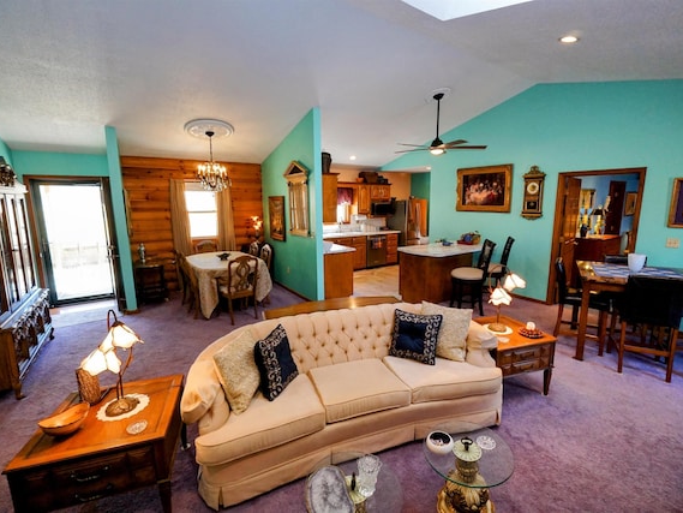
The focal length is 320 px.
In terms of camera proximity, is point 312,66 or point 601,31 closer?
point 601,31

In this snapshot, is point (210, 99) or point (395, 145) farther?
point (395, 145)

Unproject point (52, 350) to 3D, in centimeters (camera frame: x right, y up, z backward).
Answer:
(-346, -112, -407)

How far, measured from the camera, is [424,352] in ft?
8.50

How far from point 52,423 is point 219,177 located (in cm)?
413

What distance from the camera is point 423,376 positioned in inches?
93.0

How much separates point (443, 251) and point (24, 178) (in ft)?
21.9

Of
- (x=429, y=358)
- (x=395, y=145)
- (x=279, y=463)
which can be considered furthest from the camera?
(x=395, y=145)

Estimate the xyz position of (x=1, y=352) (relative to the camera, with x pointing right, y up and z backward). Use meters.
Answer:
(-3.01, -0.85, -3.03)

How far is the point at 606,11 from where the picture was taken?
7.60ft

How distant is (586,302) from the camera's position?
10.9 ft

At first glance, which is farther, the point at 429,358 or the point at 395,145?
the point at 395,145

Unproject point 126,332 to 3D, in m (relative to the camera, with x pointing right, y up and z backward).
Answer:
(-1.23, -0.44, -1.93)

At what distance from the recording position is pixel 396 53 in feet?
11.6

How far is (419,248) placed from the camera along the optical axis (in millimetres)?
5530

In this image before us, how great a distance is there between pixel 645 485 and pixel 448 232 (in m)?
5.23

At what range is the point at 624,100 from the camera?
409cm

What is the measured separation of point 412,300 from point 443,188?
2.70 meters

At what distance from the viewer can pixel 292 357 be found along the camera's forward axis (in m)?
2.51

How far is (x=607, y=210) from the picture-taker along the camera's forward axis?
6877 mm

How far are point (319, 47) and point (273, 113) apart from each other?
162cm

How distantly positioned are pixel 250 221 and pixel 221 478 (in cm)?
587

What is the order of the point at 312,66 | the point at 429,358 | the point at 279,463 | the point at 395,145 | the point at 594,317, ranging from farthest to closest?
the point at 395,145, the point at 594,317, the point at 312,66, the point at 429,358, the point at 279,463
